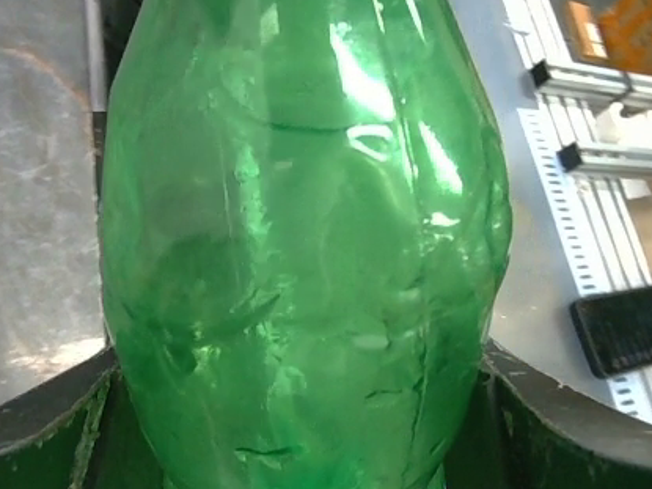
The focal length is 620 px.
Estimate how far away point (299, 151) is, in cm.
6.7
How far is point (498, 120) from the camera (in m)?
0.685
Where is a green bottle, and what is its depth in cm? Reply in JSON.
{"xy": [307, 209], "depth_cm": 6.7}
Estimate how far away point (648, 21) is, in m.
2.194
